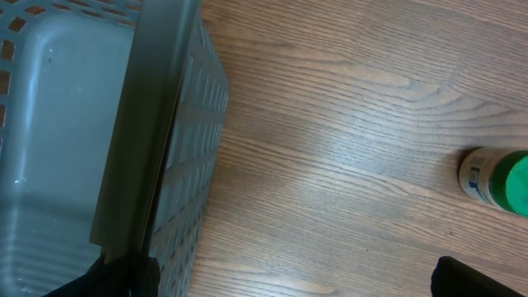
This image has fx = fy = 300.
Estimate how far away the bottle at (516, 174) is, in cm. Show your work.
Physical size: about 6.3 cm
Edges: (511, 212), (520, 150)
Size in the image = sqrt((520 - 511)^2 + (212 - 150)^2) = 63 px
Depth = focal length * physical size / size in the image = 300 * 6.3 / 63 = 30.0 cm
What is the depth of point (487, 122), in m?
0.366
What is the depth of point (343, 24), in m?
0.352
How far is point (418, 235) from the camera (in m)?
0.383
